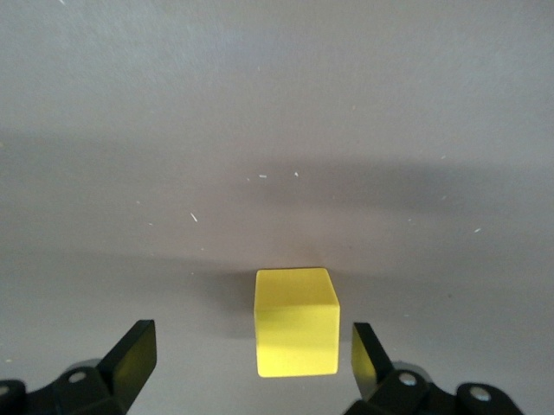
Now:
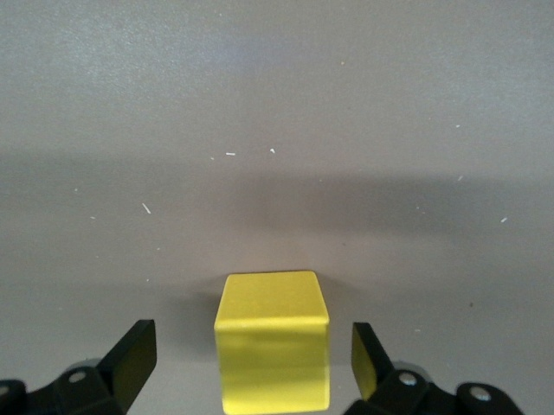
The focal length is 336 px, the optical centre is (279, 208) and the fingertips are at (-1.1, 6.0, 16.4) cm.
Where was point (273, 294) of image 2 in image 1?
[295, 286]
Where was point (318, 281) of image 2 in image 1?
[329, 276]
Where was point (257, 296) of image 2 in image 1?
[283, 288]
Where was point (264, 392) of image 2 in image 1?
[289, 360]
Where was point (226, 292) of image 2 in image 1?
[258, 284]
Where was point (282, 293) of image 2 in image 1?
[302, 286]
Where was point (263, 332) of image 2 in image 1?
[289, 317]
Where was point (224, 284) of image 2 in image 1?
[255, 276]
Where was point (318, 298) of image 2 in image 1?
[330, 290]
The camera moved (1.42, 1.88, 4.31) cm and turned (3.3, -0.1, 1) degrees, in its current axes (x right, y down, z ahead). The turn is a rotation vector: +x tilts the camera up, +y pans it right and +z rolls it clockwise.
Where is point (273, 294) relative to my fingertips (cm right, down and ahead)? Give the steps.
Match in image 1: (295, 286)
Lens distortion: small
With the camera's turn undone = (295, 286) rotated by (-3.3, 0.1, -1) degrees = (297, 306)
Shift in x = 297 - 273 = 24 px
Pixels from centre = 297 - 279 = 18 px
Depth = (focal length * move right - pixels from centre * move ahead) / shift = (336 * 1.42 - 18 * 4.31) / 24 = (477.12 - 77.58) / 24 = 399.54 / 24 = 16.6 cm
Right of the camera = (x - centre x) * depth / focal length = (273 - 279) * 16.6 / 336 = -0.3 cm
Down from the camera = (y - centre y) * depth / focal length = (294 - 208) * 16.6 / 336 = 4.2 cm
Offset = (right, down, depth) - fingertips = (-0.3, 4.2, 16.6) - (-1.1, 6.0, 16.4) = (0.8, -1.8, 0.2) cm
Between the fingers? maybe
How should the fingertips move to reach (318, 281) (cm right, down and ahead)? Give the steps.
Match in image 1: (329, 276)
Lens distortion: small
With the camera's turn undone = (329, 276) rotated by (-3.3, 0.1, -1) degrees = (332, 296)
Shift in y = 296 - 281 = 15 px
Pixels from centre = 296 - 208 = 88 px
Depth = (focal length * move down - pixels from centre * move ahead) / shift = (336 * 1.88 - 88 * 4.31) / 15 = (631.68 - 379.28) / 15 = 252.4 / 15 = 16.8 cm
Right of the camera = (x - centre x) * depth / focal length = (318 - 279) * 16.8 / 336 = 2.0 cm
Down from the camera = (y - centre y) * depth / focal length = (281 - 208) * 16.8 / 336 = 3.7 cm
Offset = (right, down, depth) - fingertips = (2.0, 3.7, 16.8) - (-1.1, 6.0, 16.4) = (3.1, -2.3, 0.4) cm
Between the fingers? no
